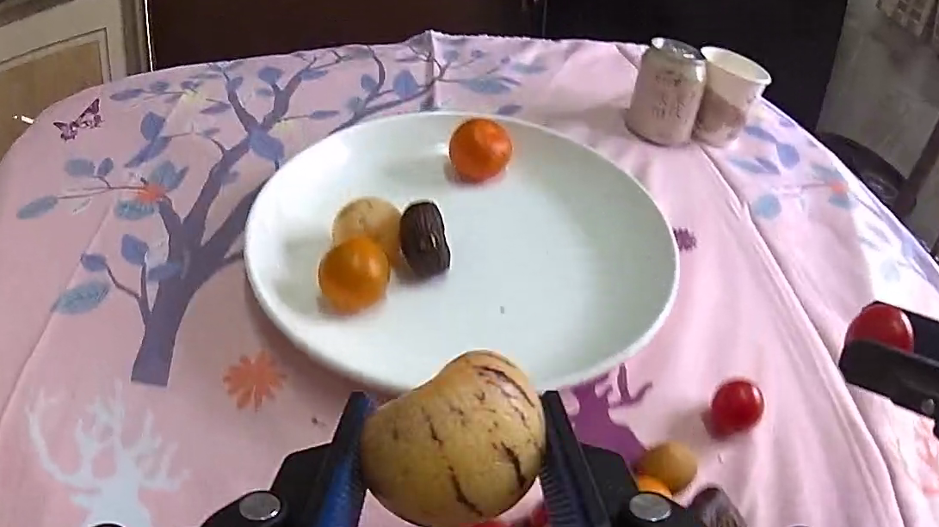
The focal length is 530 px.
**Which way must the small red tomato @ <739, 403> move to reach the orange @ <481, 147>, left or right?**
left

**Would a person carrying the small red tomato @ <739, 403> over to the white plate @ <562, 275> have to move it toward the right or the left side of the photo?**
left

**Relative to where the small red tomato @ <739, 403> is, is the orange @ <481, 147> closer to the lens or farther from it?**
farther

